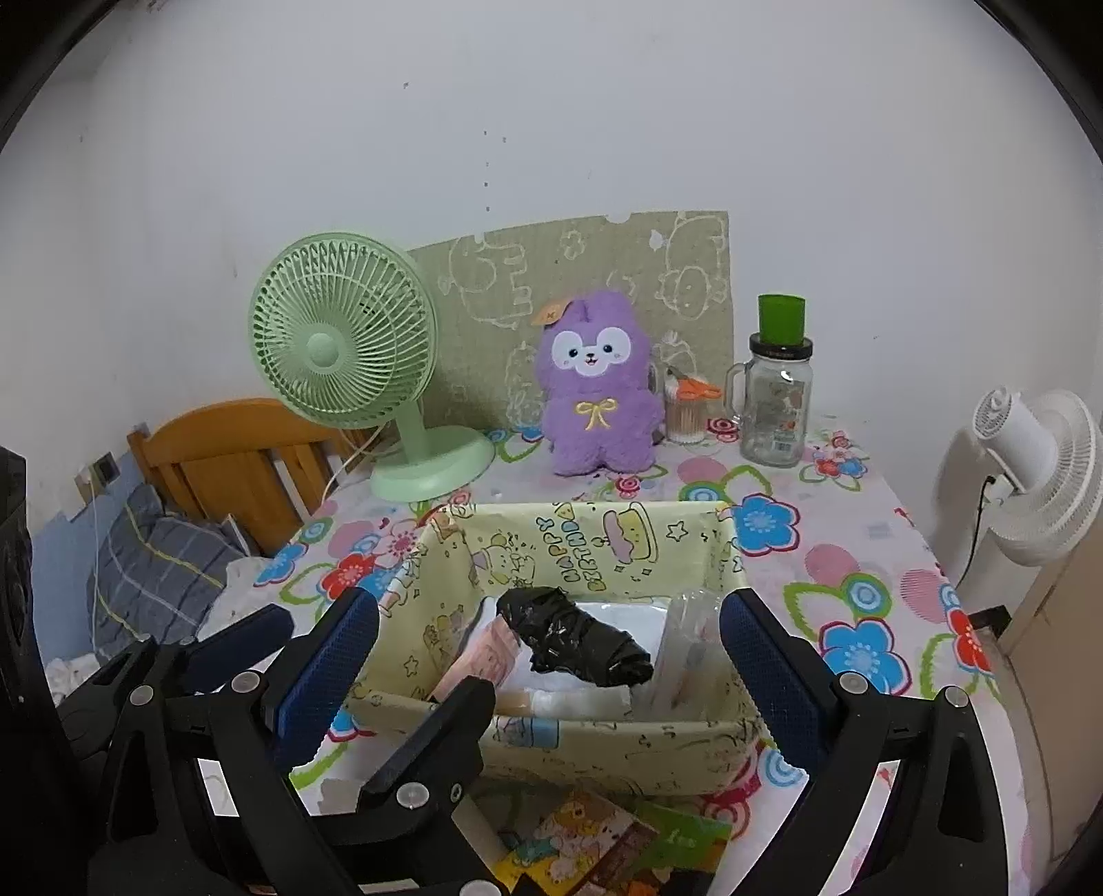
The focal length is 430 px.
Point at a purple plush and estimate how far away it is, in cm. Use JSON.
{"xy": [597, 393], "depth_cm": 45.3}
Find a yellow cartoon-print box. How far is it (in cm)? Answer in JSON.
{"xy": [587, 745], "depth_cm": 14.5}
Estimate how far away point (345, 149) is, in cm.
42.9
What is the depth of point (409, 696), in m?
0.216
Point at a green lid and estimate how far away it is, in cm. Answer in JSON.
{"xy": [782, 320], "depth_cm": 36.1}
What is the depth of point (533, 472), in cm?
51.0
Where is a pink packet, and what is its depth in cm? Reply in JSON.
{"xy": [476, 662], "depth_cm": 24.2}
